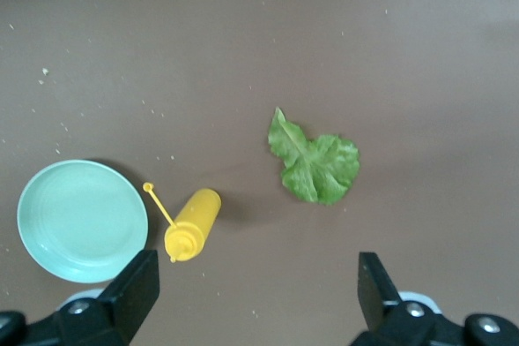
The distance from the gripper fingertips to the green lettuce leaf is what?
37.3cm
The distance from the gripper fingertips to the yellow squeeze bottle is what?
26.0cm
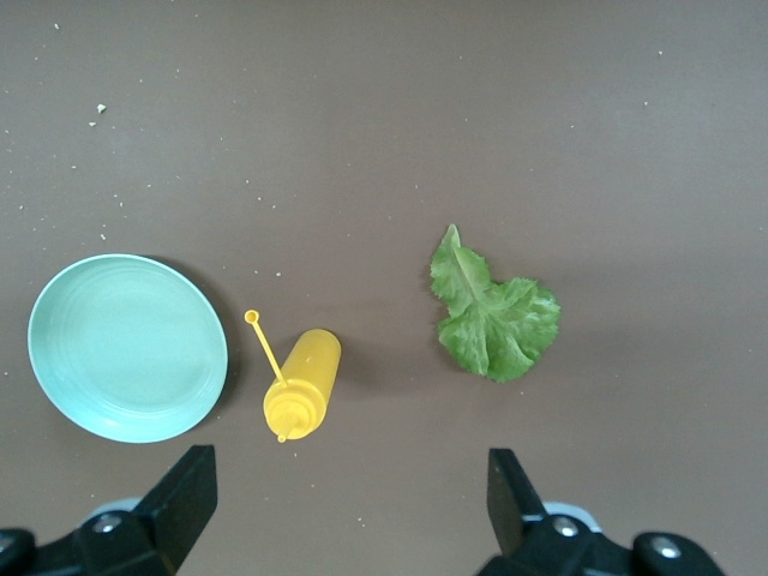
The distance from the gripper fingertips to the green lettuce leaf is what?
33.5cm
The distance from the gripper fingertips to the yellow squeeze bottle is what?
18.5cm
